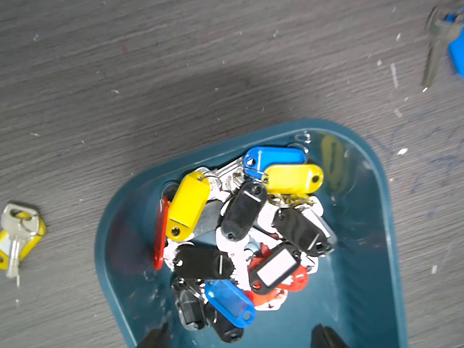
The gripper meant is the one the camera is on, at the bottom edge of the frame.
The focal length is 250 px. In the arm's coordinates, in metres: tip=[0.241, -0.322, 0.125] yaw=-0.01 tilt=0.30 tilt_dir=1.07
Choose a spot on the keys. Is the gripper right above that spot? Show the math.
Keys: pixel (241, 232)
Spot straight below the gripper: (216, 251)
Offset right in the image ~ 0.019 m
Offset up in the image ~ 0.012 m
Image right, in the arm's axes = (cos(yaw), sin(yaw)) = (cos(-0.01), sin(-0.01)) = (1.000, -0.010)
Image up, in the arm's axes = (-sin(yaw), cos(yaw)) = (0.010, 1.000)
Move = offset right * image right + offset up * image up = 0.019 * (1.000, -0.010) + 0.012 * (0.010, 1.000) = (0.019, 0.012) m
Goal = tip + move = (0.241, -0.322) + (0.019, 0.012) = (0.260, -0.310) m
Distance to move = sqrt(0.019**2 + 0.012**2) = 0.022 m
Lined up (within 0.02 m)? 0.022 >= 0.02, so no
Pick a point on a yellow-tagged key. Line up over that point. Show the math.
Yellow-tagged key: pixel (15, 238)
Spot straight below the gripper: (216, 251)
Offset right in the image ~ -0.144 m
Offset up in the image ~ 0.011 m
Image right, in the arm's axes = (cos(yaw), sin(yaw)) = (cos(-0.01), sin(-0.01)) = (1.000, -0.010)
Image up, in the arm's axes = (-sin(yaw), cos(yaw)) = (0.010, 1.000)
Move = offset right * image right + offset up * image up = -0.144 * (1.000, -0.010) + 0.011 * (0.010, 1.000) = (-0.144, 0.012) m
Goal = tip + move = (0.241, -0.322) + (-0.144, 0.012) = (0.097, -0.310) m
Distance to move = sqrt((-0.144)**2 + 0.012**2) = 0.144 m
Already lined up (within 0.02 m)? 0.144 >= 0.02, so no
